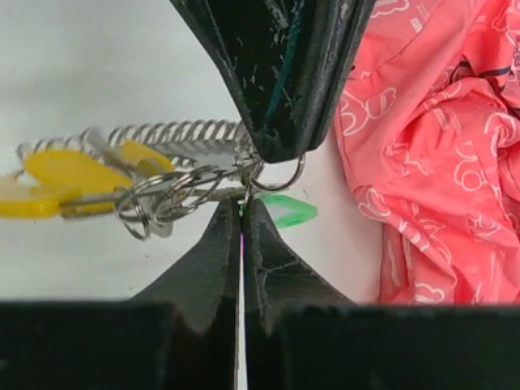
**Please say distance from gripper finger tip until the pink cloth at (x=465, y=119). No need to be exact. Reply in plain English.**
About 312 mm straight-line.

